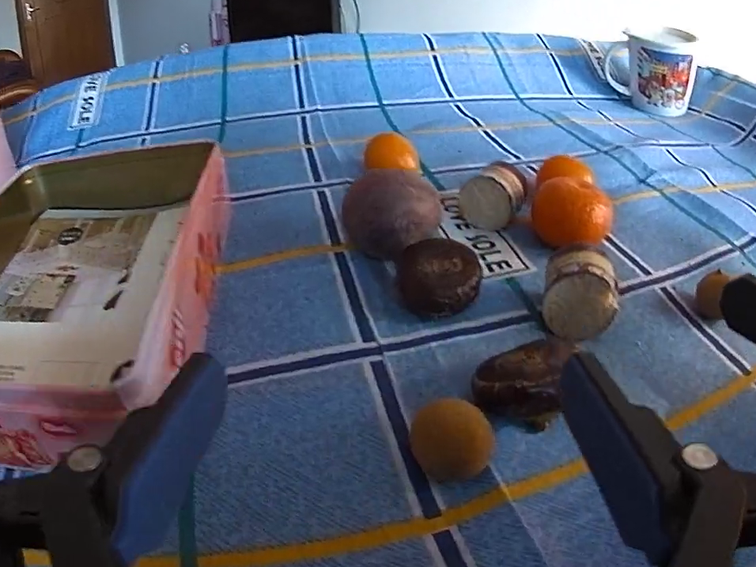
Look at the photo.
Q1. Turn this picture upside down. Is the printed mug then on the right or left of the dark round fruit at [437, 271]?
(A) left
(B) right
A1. (A) left

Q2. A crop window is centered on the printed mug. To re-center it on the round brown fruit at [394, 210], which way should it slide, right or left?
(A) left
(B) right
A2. (A) left

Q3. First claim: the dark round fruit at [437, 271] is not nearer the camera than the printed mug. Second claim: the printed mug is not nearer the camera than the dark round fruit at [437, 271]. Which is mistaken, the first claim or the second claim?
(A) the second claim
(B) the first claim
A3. (B) the first claim

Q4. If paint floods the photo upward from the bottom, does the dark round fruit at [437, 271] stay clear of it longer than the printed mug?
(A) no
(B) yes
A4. (A) no

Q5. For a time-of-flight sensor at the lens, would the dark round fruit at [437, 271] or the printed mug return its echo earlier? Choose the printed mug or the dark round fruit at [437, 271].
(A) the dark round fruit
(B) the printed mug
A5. (A) the dark round fruit

